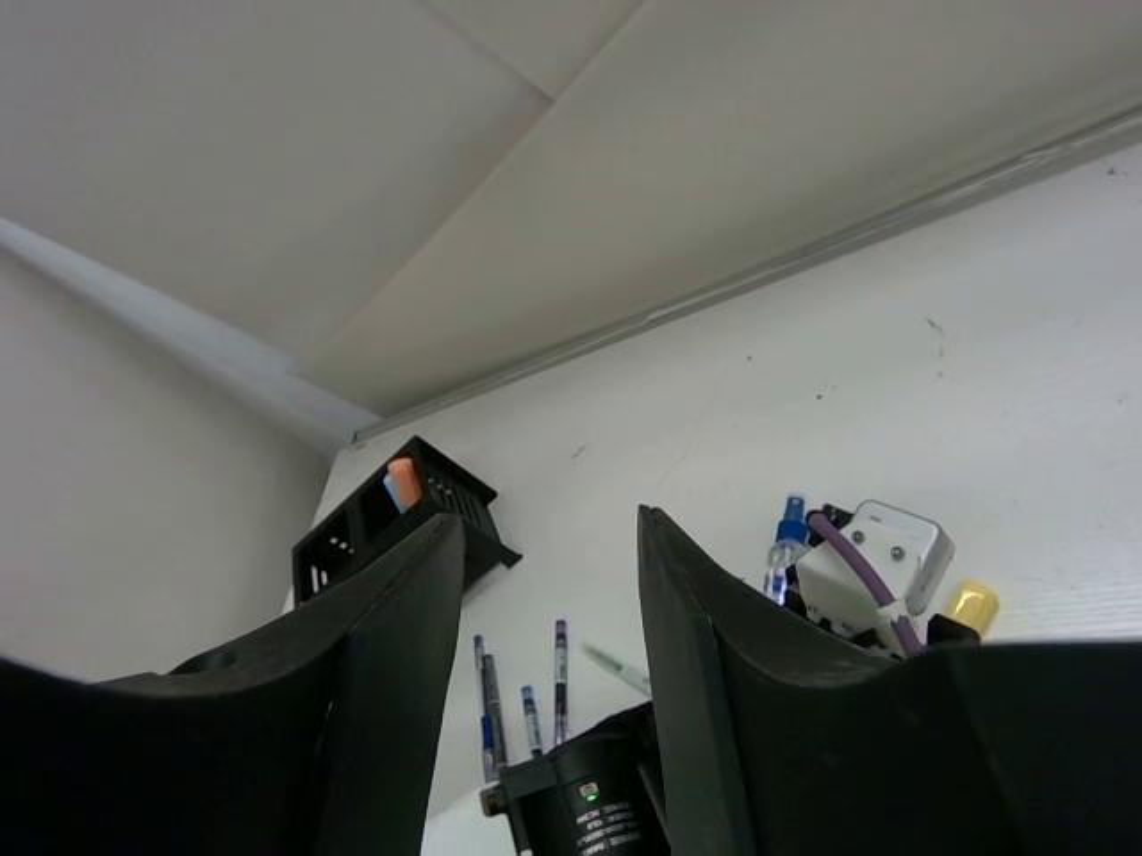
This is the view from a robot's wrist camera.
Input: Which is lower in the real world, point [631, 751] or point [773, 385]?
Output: It's point [773, 385].
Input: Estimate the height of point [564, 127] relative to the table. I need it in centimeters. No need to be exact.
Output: Its height is 24 cm.
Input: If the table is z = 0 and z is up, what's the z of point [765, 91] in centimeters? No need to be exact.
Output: It's 17 cm up.
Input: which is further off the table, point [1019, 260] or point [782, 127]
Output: Point [782, 127] is higher.
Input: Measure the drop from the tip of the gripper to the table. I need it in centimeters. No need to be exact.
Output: I'd estimate 39 cm.
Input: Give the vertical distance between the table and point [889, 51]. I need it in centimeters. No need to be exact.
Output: It's 15 cm up.
